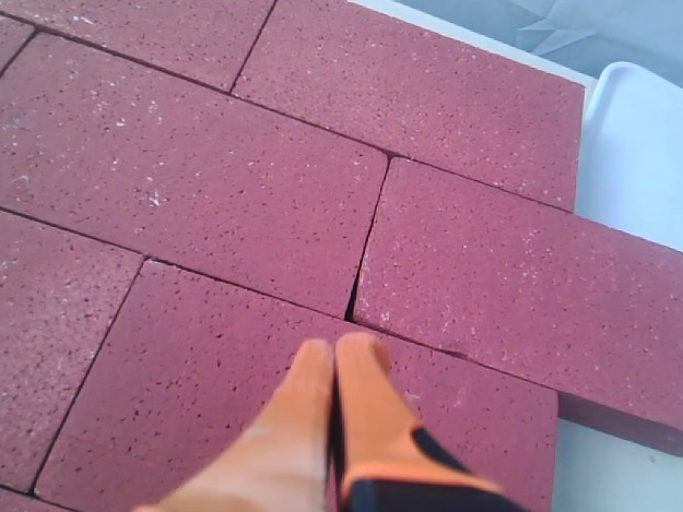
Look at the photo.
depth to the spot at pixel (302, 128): 34.0 centimeters
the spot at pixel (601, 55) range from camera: 49.6 centimeters
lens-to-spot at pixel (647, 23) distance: 46.0 centimeters
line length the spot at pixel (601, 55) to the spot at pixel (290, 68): 31.3 centimeters
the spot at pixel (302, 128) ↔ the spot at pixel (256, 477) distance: 29.3 centimeters
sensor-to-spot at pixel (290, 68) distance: 35.7 centimeters
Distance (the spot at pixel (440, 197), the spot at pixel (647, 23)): 28.5 centimeters
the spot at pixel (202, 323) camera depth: 28.0 centimeters
